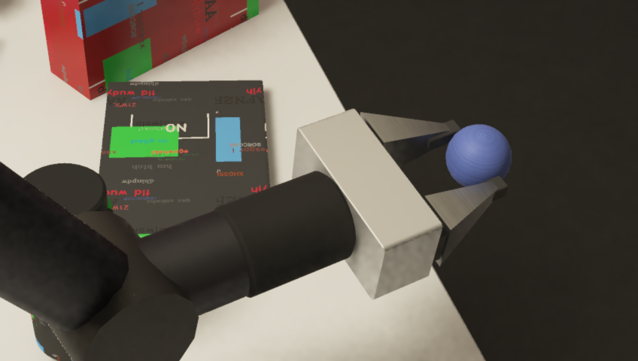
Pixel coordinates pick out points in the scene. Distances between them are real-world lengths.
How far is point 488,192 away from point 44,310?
26.6 centimetres

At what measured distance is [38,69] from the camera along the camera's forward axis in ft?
3.310

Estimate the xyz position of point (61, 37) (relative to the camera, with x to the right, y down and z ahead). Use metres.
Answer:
(-0.224, -0.124, 0.960)

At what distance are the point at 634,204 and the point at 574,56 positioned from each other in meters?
0.509

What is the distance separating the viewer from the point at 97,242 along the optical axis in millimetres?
532

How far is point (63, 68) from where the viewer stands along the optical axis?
3.227 feet

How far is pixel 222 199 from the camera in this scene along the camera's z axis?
86.6cm

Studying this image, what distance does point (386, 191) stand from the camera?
2.015 feet

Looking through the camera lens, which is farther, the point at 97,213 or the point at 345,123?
the point at 345,123

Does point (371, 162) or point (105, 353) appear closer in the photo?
point (105, 353)

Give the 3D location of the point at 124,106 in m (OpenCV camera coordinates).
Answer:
(-0.168, -0.064, 0.950)

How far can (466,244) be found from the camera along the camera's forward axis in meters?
2.086

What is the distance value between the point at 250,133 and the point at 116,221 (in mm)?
349

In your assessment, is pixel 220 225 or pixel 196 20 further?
pixel 196 20

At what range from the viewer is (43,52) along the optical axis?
103.0 centimetres

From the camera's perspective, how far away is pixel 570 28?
2.658 m

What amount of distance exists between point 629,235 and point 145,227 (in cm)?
147.8
